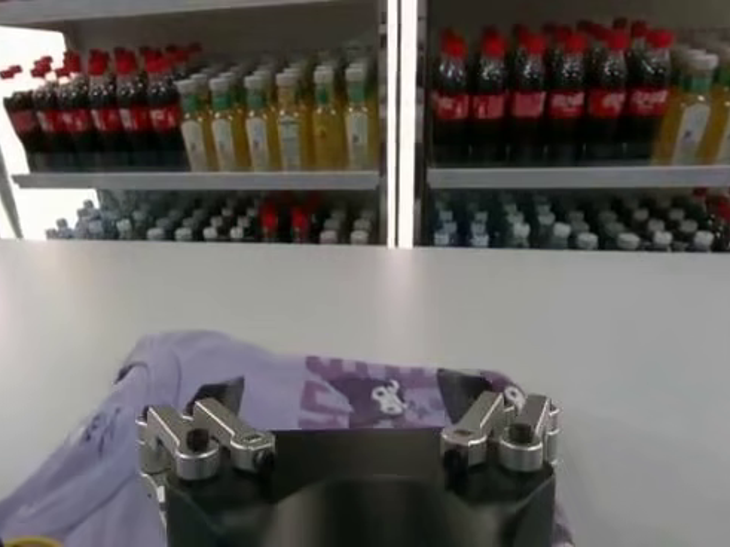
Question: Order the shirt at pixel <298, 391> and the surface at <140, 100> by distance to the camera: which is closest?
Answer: shirt at pixel <298, 391>

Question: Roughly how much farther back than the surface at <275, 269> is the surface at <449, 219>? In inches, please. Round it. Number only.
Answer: 28

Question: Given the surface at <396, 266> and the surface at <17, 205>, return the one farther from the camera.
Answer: surface at <17, 205>

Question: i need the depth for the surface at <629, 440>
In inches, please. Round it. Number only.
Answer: 12

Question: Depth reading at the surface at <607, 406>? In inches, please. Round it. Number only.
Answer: 13

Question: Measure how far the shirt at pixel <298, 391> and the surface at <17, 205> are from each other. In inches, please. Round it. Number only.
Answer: 85

